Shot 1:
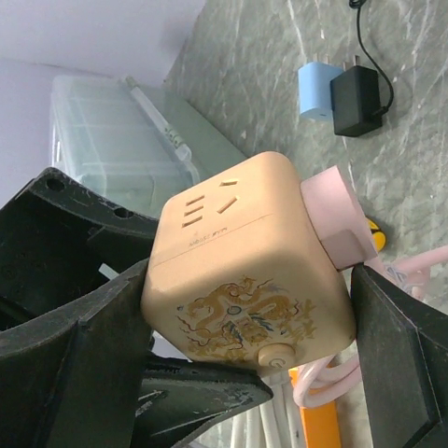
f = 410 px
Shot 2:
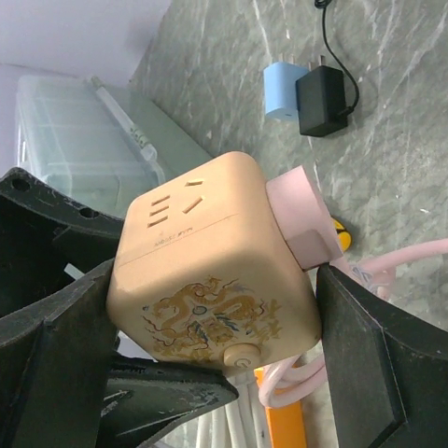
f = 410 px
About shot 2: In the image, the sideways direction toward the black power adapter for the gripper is right.
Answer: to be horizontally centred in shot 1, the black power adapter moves left.
